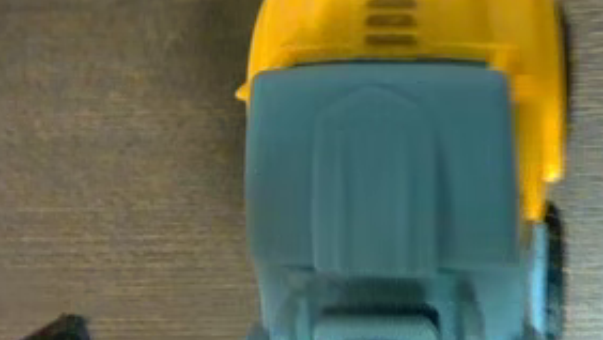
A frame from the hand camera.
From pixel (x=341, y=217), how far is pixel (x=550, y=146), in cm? 3.9 centimetres.
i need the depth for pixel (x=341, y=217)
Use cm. 9.7 centimetres.
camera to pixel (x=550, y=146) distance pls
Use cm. 11.0 centimetres.
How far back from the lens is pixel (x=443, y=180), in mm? 94 millimetres.
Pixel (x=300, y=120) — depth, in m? 0.099 metres.
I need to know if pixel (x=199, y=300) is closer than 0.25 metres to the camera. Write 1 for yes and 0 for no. 1
